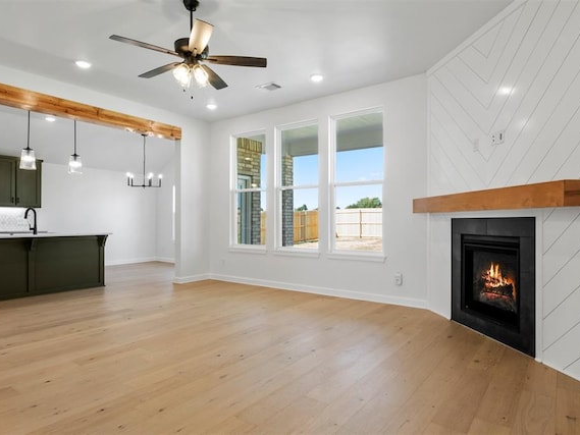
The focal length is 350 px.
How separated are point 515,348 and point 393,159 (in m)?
2.58

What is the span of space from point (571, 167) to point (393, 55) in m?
2.21

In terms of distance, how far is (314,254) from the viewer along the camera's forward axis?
211 inches

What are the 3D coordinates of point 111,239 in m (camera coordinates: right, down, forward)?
(-4.64, 0.58, 9.31)

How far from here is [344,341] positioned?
3.17 m

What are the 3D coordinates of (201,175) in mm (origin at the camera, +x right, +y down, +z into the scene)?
(-1653, -782, 6621)

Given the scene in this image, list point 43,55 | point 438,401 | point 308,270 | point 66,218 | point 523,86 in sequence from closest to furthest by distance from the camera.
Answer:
point 438,401 → point 523,86 → point 43,55 → point 308,270 → point 66,218

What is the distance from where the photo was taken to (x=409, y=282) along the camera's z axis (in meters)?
4.43

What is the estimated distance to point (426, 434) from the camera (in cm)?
177

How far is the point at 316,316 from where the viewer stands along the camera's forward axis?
4032 millimetres

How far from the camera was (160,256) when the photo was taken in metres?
10.2

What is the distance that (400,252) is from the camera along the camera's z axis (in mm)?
4509

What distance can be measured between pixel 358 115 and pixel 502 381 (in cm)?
373

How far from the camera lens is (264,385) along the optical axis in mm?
2337

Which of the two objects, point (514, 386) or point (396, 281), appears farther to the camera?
point (396, 281)

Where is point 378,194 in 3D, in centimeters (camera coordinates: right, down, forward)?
(123, -32, 482)

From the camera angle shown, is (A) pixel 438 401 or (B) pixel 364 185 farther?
(B) pixel 364 185

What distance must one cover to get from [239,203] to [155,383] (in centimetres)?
432

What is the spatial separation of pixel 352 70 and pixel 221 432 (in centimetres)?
398

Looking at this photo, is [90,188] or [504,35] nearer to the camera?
[504,35]

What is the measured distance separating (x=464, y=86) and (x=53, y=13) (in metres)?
3.97

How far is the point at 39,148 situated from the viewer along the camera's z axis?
7.74 metres

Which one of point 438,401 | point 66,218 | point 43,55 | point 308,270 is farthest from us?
point 66,218
